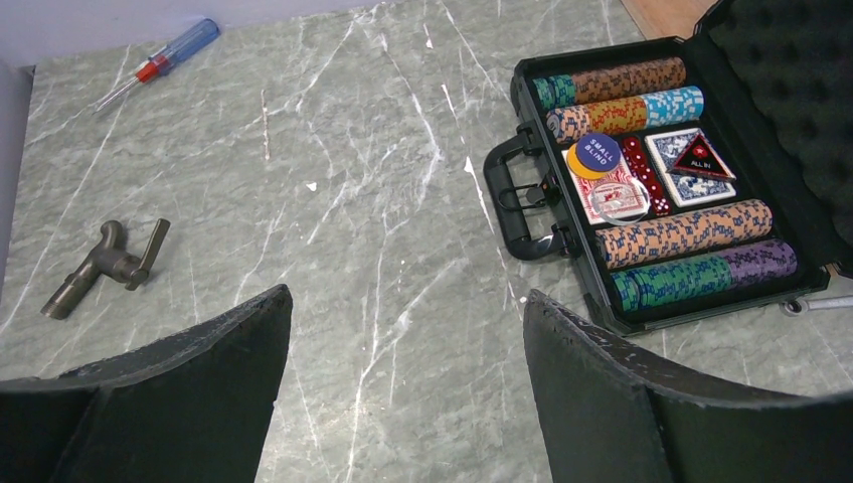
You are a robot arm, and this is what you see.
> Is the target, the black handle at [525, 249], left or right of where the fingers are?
Right.
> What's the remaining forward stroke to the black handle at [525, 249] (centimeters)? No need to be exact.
~19 cm.
